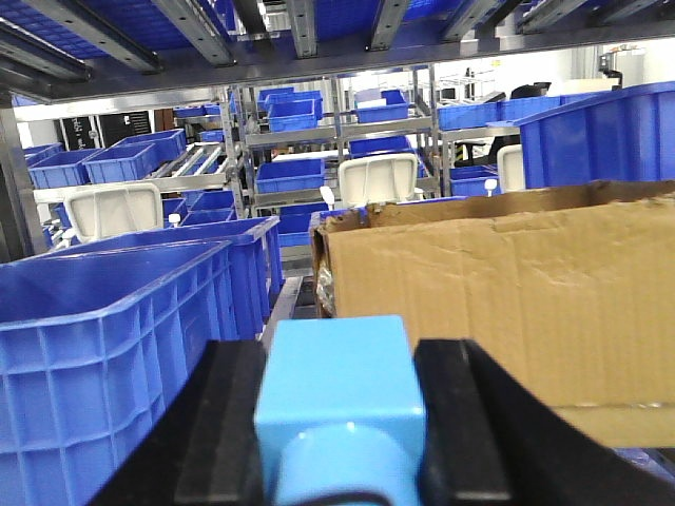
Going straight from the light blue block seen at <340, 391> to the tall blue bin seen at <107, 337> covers 0.266 meters.
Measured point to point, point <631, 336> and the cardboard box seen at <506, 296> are 0.091 meters apart.
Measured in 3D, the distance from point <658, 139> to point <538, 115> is 0.280 meters.
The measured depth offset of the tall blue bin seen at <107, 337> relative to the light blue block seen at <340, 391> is 0.224 meters.
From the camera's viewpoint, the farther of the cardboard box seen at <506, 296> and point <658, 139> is point <658, 139>.
